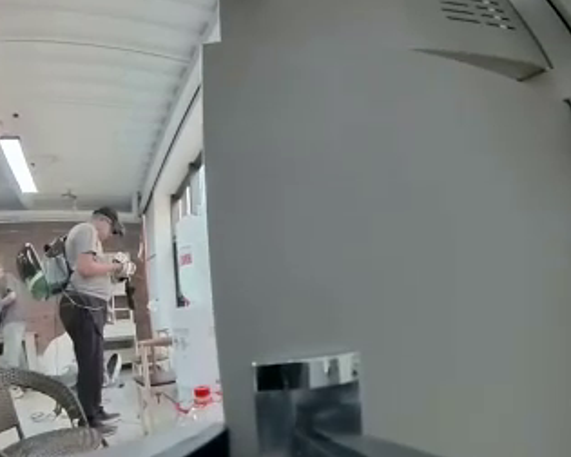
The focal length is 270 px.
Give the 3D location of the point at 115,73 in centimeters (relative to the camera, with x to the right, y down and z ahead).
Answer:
(-146.4, -145.4, 214.5)

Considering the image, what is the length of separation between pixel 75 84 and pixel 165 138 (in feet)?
3.616

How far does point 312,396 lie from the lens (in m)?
0.091

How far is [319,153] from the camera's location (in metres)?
0.117

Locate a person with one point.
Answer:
(89,307)

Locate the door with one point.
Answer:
[426, 233]

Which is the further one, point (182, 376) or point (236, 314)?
point (182, 376)

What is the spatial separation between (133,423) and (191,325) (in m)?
1.274

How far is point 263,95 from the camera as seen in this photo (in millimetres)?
124

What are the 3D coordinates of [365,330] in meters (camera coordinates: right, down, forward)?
(0.031, 0.039, 0.099)

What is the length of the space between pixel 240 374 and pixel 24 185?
158.66 inches

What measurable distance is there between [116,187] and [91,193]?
44.5 centimetres

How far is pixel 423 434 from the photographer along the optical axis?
0.084 m

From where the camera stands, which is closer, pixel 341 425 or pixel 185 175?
pixel 341 425

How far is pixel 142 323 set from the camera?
354.0 cm

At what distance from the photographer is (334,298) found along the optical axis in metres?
0.103

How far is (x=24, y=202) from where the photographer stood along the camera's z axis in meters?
3.322

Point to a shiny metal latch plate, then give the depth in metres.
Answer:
[305, 376], 0.093 metres

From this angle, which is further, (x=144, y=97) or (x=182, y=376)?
(x=144, y=97)

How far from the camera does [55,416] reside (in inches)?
66.96
